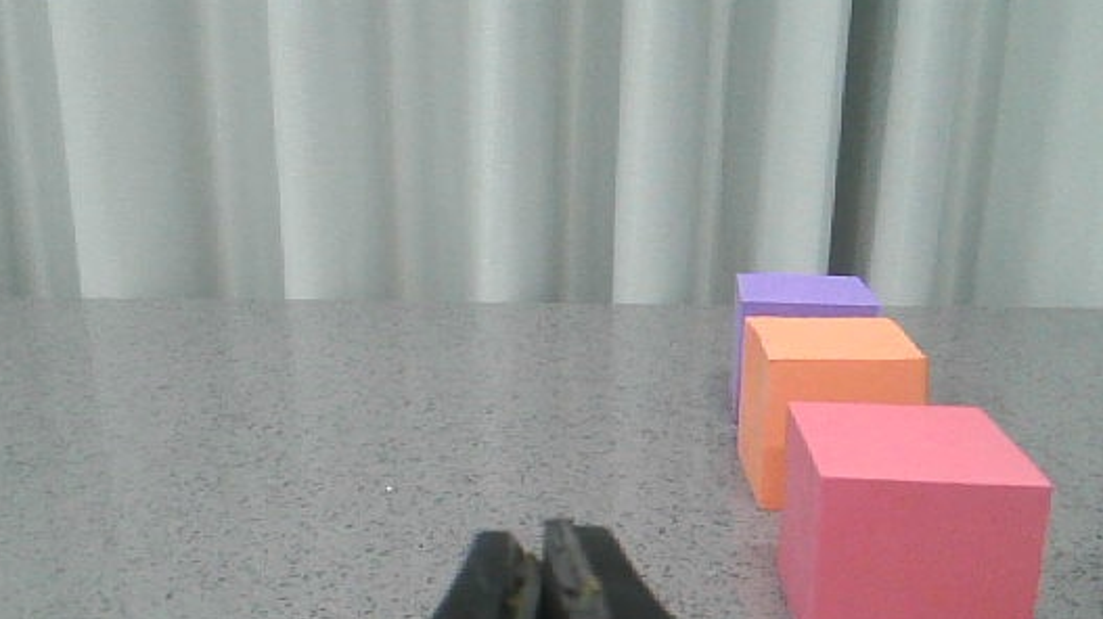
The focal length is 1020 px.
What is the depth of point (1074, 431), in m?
0.475
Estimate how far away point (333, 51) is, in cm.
68.3
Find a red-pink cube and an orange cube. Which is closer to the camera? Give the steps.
Red-pink cube: pixel (915, 519), depth ~ 27.8 cm
Orange cube: pixel (859, 358), depth ~ 37.7 cm
Compare the depths: 27.8 < 37.7
Closer: red-pink cube
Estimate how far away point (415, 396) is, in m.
0.525
